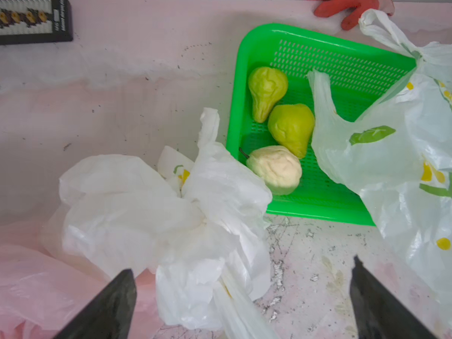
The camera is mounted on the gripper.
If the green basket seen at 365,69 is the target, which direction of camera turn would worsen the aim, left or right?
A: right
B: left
B
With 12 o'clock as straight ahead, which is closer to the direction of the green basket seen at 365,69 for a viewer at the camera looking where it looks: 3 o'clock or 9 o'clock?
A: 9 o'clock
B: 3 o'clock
B
